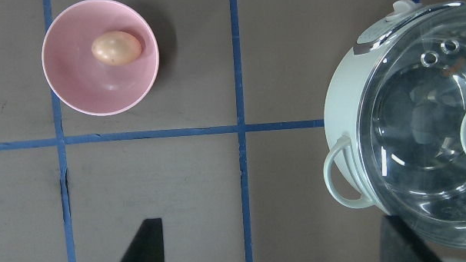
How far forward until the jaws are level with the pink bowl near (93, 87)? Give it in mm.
298
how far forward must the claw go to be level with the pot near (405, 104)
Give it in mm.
270
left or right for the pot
right
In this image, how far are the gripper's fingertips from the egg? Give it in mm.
333
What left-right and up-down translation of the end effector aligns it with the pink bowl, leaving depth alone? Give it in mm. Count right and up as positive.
[-201, +38]
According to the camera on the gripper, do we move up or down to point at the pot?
up
